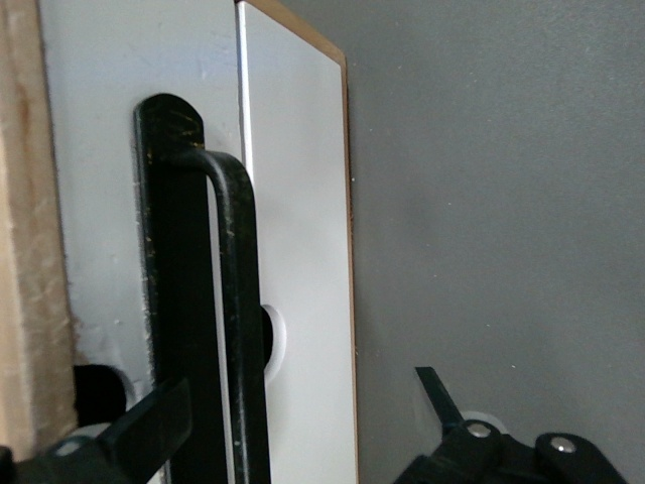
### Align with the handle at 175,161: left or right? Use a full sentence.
To reach the handle at 175,161, the hand has to go left.

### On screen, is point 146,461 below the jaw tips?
Yes.

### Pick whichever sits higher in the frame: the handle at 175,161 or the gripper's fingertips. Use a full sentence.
The handle at 175,161 is higher in the frame.

